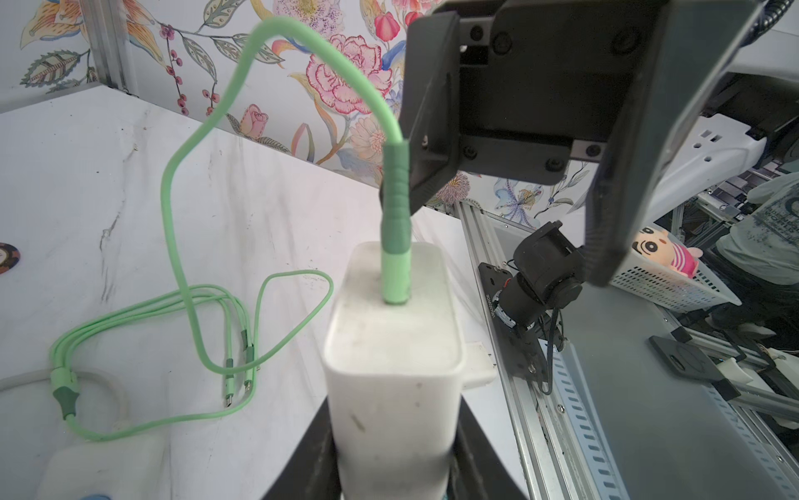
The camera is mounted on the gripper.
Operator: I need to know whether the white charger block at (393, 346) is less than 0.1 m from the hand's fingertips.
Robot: Yep
